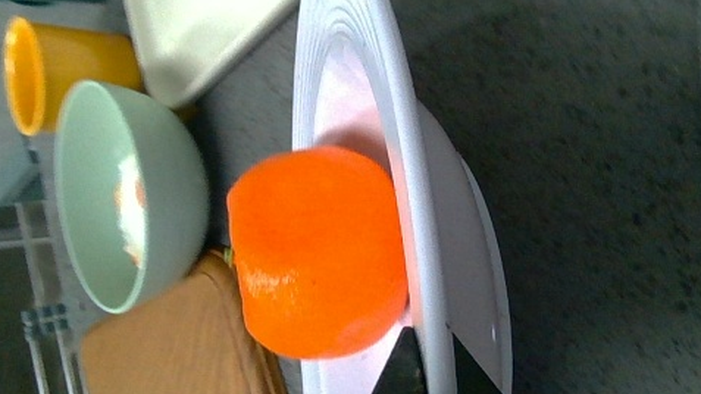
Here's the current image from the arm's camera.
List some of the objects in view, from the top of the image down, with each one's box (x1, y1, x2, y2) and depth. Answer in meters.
1. yellow cup: [3, 16, 141, 135]; 0.350 m
2. light green bowl: [54, 81, 209, 313]; 0.361 m
3. orange fruit: [228, 146, 407, 359]; 0.151 m

